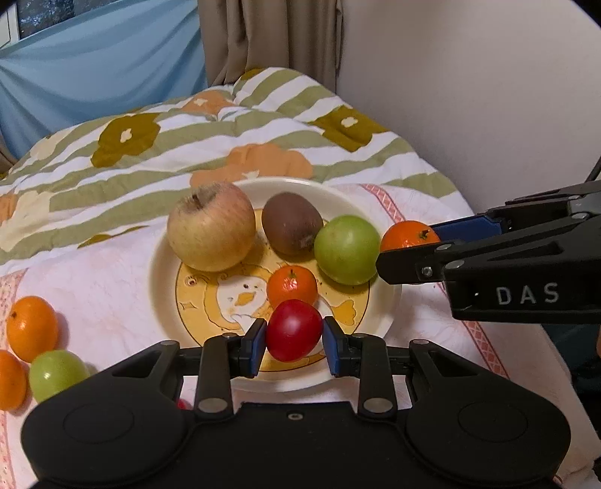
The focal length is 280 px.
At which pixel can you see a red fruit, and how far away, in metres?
(294,331), 0.135 metres

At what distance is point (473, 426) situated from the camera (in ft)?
0.15

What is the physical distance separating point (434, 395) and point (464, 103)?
35.36 inches

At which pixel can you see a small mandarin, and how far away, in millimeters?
(292, 285), 191 millimeters

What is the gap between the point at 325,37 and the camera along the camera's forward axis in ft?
3.22

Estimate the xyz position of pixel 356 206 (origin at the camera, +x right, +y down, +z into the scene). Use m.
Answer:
(0.055, -0.049, 0.247)

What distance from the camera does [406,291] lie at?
23.1 cm

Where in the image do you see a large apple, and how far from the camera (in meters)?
(211, 227), 0.187 meters

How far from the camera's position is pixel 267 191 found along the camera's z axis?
26.8 cm

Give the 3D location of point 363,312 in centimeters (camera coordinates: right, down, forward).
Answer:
(5.2, 3.9, 20.8)

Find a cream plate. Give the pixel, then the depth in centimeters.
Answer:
(162,263), 21.0 centimeters

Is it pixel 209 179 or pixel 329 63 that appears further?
pixel 329 63

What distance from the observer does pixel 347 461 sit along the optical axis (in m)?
0.04

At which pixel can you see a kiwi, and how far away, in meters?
(292, 223), 0.223 meters

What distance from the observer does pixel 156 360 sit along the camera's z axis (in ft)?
0.29

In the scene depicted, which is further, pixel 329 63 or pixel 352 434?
pixel 329 63

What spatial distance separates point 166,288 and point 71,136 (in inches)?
39.42

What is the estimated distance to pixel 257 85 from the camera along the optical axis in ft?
2.91

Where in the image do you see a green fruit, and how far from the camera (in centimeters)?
(346, 249), 19.4 centimeters

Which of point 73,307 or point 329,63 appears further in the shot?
point 329,63

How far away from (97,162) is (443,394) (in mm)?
925

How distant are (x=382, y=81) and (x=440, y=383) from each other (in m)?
1.17

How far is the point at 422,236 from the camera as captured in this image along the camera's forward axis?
0.463 ft
